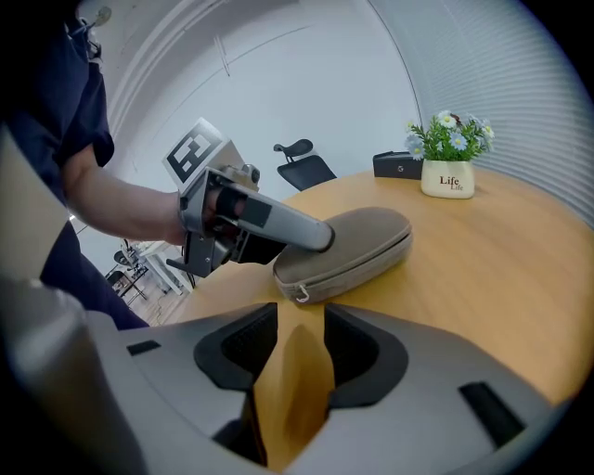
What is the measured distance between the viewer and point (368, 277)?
5.12 inches

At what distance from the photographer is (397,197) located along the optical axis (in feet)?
0.941

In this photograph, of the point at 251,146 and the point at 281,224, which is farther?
the point at 251,146

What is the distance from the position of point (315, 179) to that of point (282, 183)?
1.437 feet

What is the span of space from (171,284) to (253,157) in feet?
6.653

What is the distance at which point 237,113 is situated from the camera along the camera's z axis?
103.6cm

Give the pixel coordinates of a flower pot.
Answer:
(448, 176)

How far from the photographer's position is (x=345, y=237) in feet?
0.426

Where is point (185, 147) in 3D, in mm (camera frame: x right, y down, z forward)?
(-125, -97, 114)

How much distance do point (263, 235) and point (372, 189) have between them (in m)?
0.385

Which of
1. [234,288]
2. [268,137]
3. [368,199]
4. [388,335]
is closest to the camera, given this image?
[388,335]

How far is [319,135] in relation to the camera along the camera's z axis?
3.433ft

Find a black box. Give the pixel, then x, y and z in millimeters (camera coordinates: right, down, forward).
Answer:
(396,165), at (324, -234, 385)

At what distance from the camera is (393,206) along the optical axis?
0.258m

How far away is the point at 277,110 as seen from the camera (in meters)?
0.985

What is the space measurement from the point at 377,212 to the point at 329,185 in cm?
51.8

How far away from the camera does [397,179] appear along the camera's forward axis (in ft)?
1.290

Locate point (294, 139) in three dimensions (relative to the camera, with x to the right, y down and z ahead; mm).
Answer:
(-41, -852, 1103)

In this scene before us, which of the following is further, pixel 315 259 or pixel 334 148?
pixel 334 148
